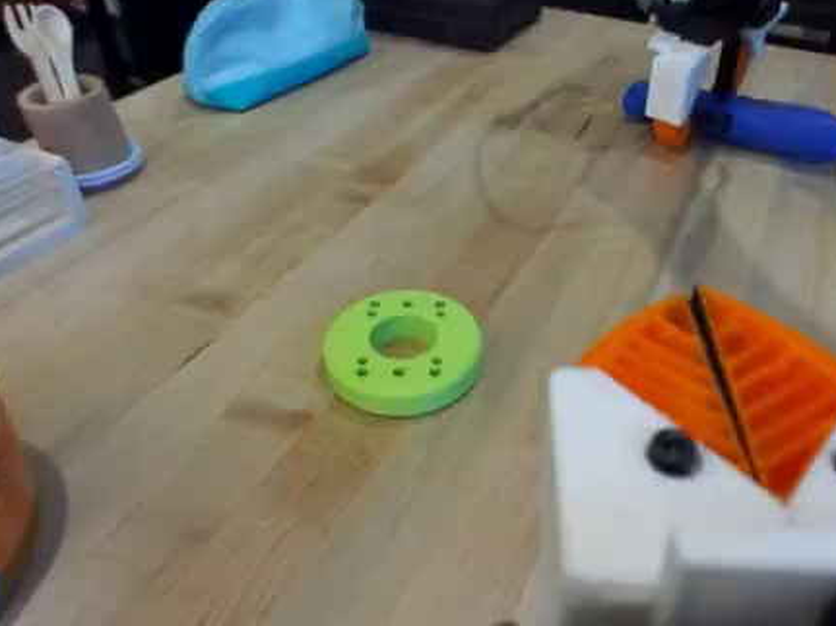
Of the green disc at (396, 384) and the blue pouch at (276, 33), the shallower in depth is the green disc.
Taking depth into account, the blue pouch at (276, 33) and the green disc at (396, 384) are 18.3 inches apart.
